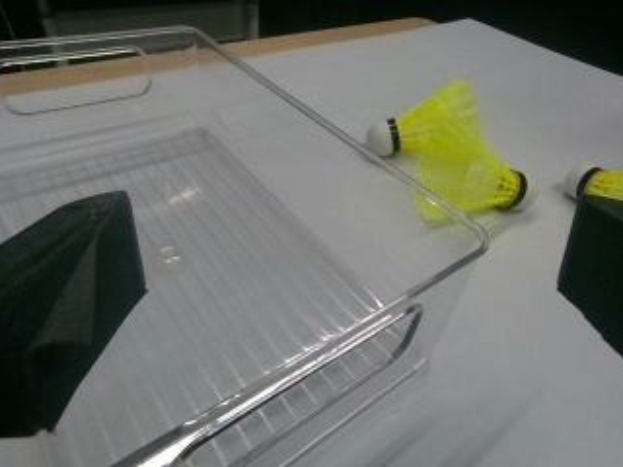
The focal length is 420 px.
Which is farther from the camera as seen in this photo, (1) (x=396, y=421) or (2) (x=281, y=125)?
(2) (x=281, y=125)

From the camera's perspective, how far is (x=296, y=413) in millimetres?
174

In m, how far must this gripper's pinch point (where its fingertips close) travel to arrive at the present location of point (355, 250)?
0.15

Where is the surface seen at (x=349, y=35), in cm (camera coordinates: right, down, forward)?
(5.2, -27.1, 57.5)

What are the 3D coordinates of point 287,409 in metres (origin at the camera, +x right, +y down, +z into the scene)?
(-0.010, 0.073, 0.175)

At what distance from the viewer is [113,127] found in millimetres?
309

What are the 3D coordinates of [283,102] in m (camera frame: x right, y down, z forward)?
(-0.015, -0.069, 0.223)

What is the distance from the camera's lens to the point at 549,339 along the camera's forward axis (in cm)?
21.1

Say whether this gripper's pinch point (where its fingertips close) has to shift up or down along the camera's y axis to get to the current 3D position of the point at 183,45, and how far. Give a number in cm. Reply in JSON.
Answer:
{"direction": "up", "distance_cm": 12.2}

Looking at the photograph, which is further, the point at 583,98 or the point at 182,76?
the point at 583,98

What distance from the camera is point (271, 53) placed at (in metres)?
0.49

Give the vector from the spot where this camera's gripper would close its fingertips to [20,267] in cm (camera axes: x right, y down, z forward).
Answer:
(-4.9, 0.9, -4.8)

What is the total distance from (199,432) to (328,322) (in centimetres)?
11.7

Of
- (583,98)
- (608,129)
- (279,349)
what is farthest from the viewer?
(583,98)

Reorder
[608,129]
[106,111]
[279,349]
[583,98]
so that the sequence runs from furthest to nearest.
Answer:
[583,98], [608,129], [106,111], [279,349]

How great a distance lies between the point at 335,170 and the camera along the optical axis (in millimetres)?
209

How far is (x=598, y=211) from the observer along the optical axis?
7.7 centimetres

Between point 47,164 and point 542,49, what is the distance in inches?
25.57

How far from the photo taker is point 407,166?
327 millimetres

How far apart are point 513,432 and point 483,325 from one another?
0.06 m

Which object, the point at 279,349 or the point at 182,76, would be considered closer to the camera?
the point at 279,349

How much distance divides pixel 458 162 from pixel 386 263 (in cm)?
9.0

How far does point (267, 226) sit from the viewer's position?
0.853ft

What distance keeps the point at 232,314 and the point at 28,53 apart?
18.9cm

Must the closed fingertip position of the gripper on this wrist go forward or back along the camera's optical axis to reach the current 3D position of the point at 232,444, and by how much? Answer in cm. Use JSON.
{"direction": "forward", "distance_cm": 5.6}

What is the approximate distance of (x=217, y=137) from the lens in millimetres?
326

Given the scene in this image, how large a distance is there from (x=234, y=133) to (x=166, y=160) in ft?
0.18
